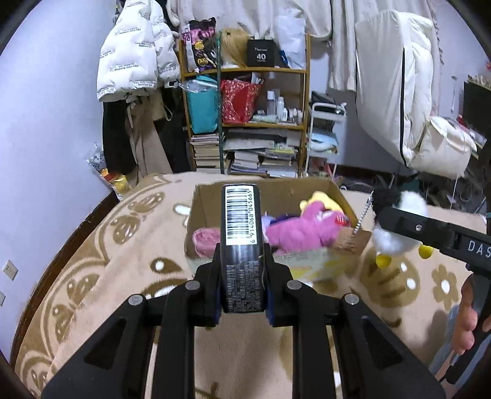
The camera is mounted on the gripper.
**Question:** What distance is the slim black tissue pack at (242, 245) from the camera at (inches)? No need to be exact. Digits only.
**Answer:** 3

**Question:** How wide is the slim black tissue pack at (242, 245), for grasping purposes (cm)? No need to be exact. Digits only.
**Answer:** 2

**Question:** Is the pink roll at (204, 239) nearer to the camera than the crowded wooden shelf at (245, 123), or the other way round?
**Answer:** pink roll

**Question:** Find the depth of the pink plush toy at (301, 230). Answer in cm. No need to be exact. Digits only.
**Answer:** 22

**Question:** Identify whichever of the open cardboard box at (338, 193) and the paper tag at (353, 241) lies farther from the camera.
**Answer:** open cardboard box

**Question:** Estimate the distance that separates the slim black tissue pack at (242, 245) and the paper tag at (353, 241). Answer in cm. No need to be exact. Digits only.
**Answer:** 17

